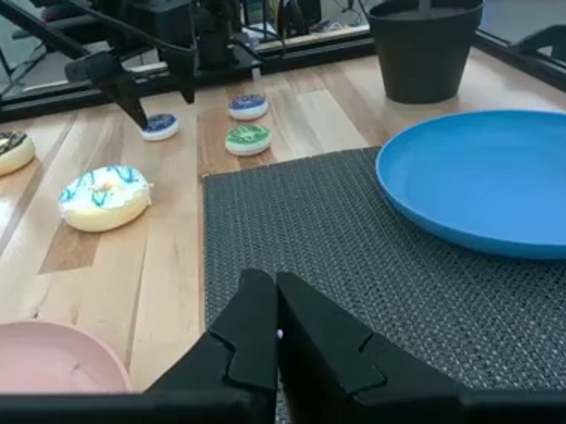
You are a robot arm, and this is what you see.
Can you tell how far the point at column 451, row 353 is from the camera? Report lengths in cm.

About 28.3 cm.

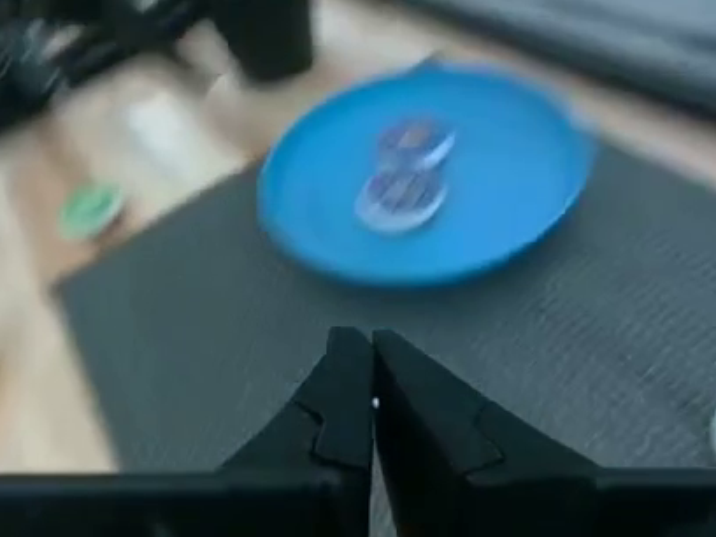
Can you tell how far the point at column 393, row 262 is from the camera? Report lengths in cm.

About 34.0 cm.

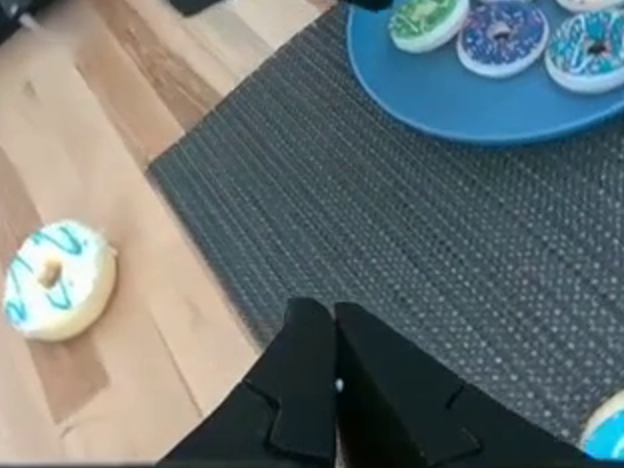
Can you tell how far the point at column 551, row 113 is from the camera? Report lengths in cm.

About 35.4 cm.

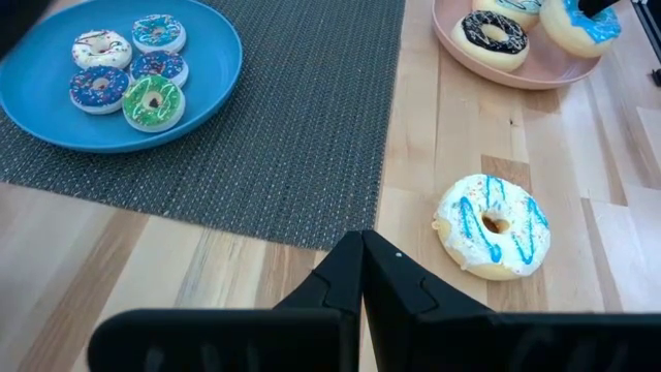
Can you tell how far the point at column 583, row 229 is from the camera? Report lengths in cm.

About 27.4 cm.

